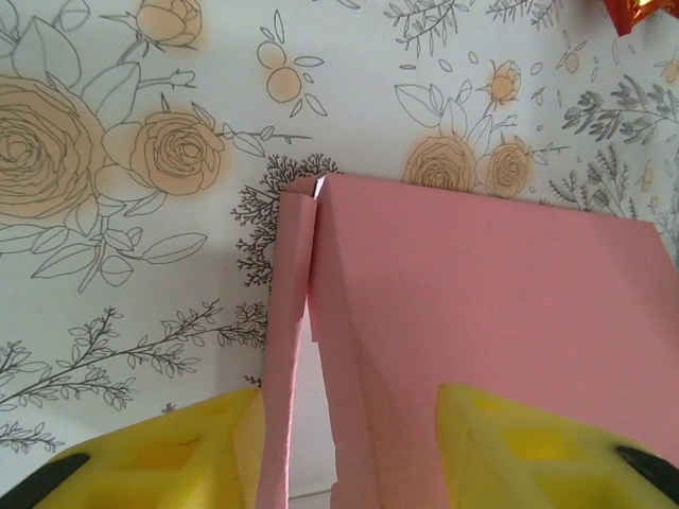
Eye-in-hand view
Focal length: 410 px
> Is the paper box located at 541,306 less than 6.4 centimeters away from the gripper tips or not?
no
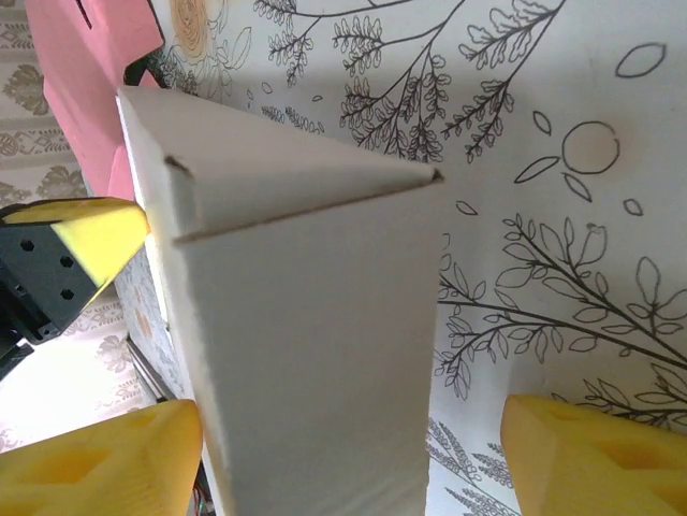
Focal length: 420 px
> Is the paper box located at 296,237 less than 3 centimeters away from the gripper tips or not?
no
